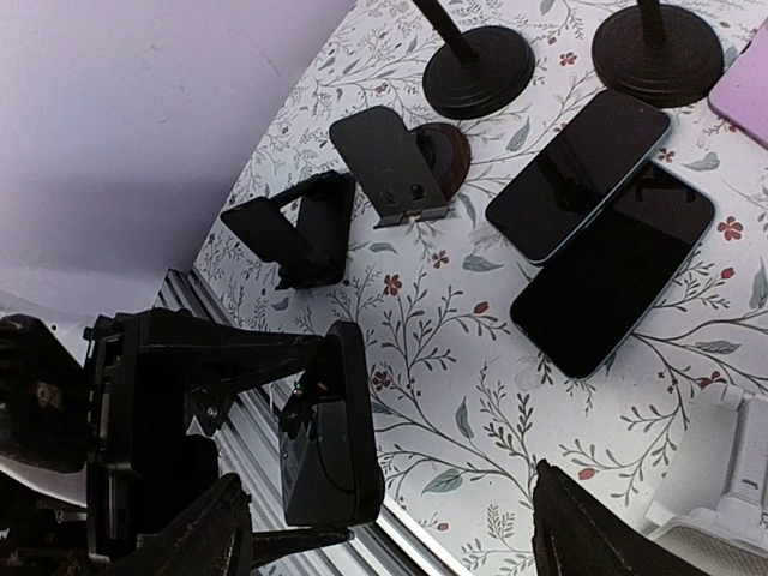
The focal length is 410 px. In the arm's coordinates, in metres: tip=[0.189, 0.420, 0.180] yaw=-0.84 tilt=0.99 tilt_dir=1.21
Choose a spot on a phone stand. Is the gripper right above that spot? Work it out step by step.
Phone stand: at (307, 251)
Going straight down, the gripper lands at: (553, 455)
Gap right in the image ≈ -0.173 m
Gap up in the image ≈ 0.176 m
Image right, in the arm's axes = (cos(yaw), sin(yaw)) = (cos(-0.84), sin(-0.84)) = (0.667, -0.745)
Image up, in the arm's axes = (-sin(yaw), cos(yaw)) = (0.745, 0.667)
Move = gap right × image right + gap up × image up = -0.173 × (0.667, -0.745) + 0.176 × (0.745, 0.667) = (0.016, 0.246) m
New position = tip + move = (0.189, 0.420) + (0.016, 0.246) = (0.205, 0.666) m
Length of the move = √(0.016² + 0.246²) = 0.247 m
Lined up (within 0.02 m)? 0.247 ≥ 0.02, so no
